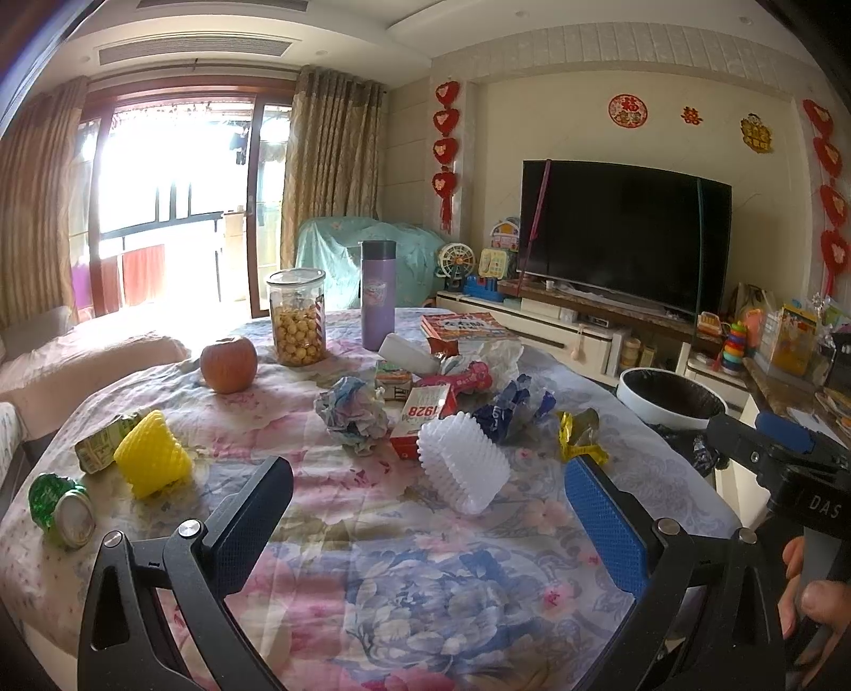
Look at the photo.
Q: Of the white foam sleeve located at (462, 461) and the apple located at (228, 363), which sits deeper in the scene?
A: the apple
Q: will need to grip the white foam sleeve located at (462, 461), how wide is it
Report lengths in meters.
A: about 0.085 m
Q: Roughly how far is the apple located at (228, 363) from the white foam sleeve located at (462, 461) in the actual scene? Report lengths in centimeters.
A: about 35.1 cm
